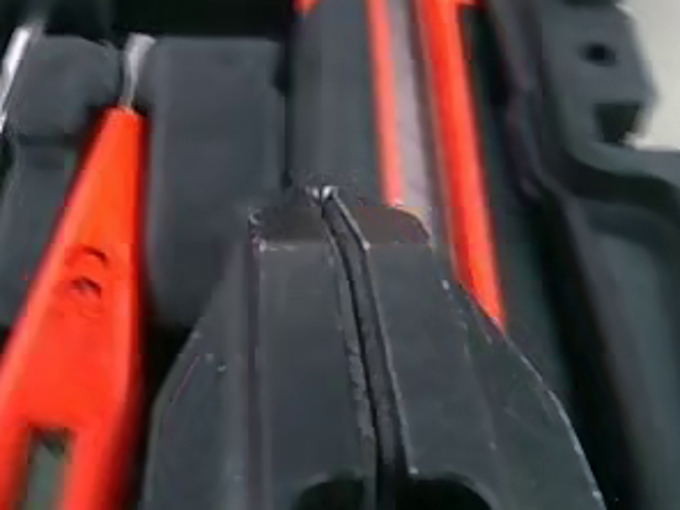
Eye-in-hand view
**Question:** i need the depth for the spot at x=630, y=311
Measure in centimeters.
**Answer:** It's roughly 11.1 centimeters from the lens.

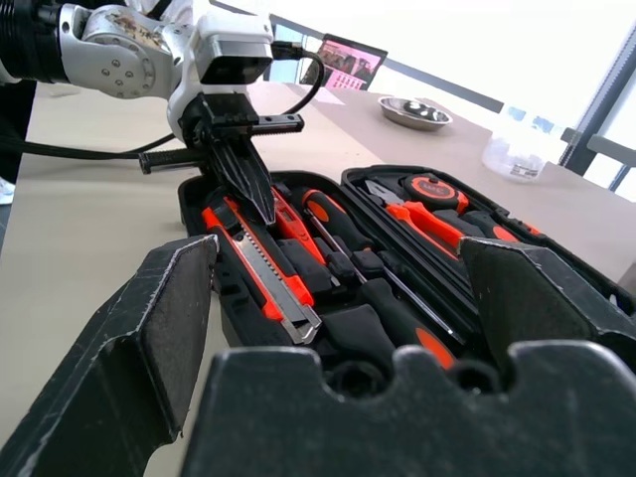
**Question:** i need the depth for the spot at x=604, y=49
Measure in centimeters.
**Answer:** It's roughly 80.3 centimeters from the lens.

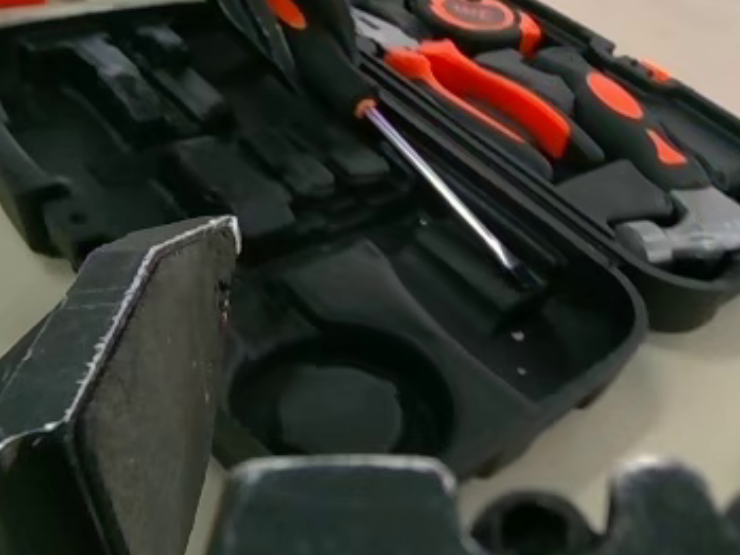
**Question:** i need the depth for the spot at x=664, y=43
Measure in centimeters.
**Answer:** It's roughly 53.2 centimeters from the lens.

